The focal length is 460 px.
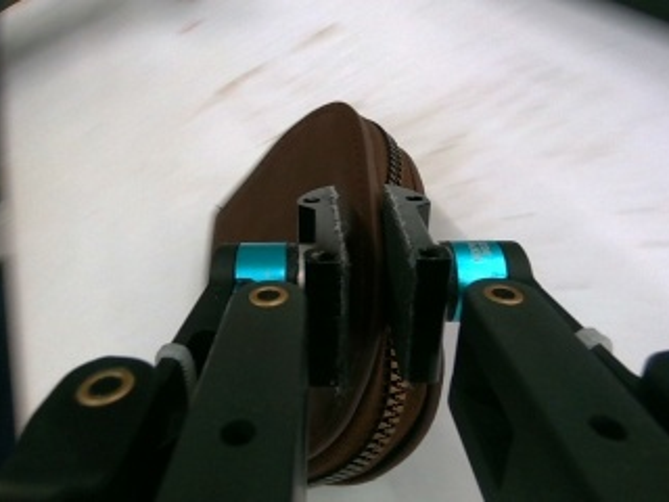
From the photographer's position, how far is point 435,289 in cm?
8.5

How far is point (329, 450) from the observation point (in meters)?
0.103

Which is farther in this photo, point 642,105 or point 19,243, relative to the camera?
point 19,243

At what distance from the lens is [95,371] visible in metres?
0.061

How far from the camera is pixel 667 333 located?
0.133 metres

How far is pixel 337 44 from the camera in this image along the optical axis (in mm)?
259

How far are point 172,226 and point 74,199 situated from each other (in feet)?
0.243

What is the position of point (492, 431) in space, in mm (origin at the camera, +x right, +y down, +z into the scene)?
(24, 28, 71)

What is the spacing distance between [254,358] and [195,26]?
0.323m

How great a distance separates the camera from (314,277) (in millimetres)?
85

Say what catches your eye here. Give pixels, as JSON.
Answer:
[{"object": "pouch", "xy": [341, 189]}]

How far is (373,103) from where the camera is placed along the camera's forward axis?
22.3 cm

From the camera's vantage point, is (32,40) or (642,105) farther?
(32,40)

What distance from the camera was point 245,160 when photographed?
0.222m

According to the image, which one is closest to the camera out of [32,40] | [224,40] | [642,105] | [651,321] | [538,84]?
[651,321]

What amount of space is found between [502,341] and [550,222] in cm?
11.3

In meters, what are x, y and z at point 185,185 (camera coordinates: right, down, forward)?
(-0.074, -0.033, 0.223)

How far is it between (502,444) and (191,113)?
242 mm
